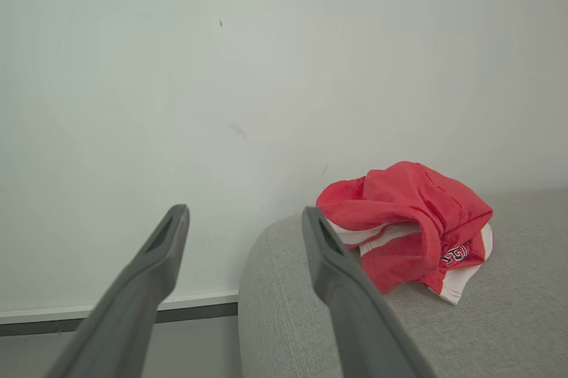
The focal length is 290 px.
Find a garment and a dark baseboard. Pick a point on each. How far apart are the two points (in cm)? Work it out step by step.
Garment: pixel (405, 213), depth ≈ 22.9 cm
Dark baseboard: pixel (219, 310), depth ≈ 67.7 cm
Offset in the image plane ≈ 32.3 cm
Depth offset = 67.7 - 22.9 = 44.8 cm
Straight-line distance = √(offset in the image plane² + depth offset²) = √(32.3² + 44.8²) = 55.2 cm
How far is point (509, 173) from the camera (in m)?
0.599
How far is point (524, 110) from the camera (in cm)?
53.4
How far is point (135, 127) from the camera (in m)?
0.477
